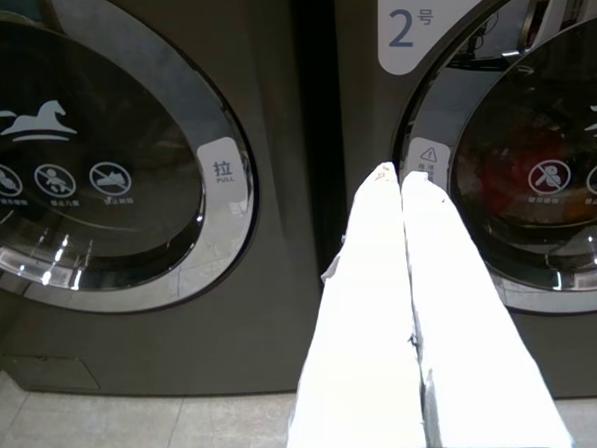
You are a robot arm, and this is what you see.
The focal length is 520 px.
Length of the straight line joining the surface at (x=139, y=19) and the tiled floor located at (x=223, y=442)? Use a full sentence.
A straight line from the surface at (x=139, y=19) to the tiled floor located at (x=223, y=442) would be 82 cm long.
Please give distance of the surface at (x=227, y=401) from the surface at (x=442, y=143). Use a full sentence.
The actual distance between the surface at (x=227, y=401) and the surface at (x=442, y=143) is close to 76 cm.
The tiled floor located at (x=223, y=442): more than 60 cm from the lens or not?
Yes.
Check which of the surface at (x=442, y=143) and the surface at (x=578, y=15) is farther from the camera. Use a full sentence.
Depth comparison of the surface at (x=442, y=143) and the surface at (x=578, y=15): the farther is the surface at (x=442, y=143).
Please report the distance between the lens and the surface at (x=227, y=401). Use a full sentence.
From where the picture was taken, the surface at (x=227, y=401) is about 114 cm away.
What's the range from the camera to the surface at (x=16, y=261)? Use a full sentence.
From the viewpoint of this photo, the surface at (x=16, y=261) is 88 cm away.
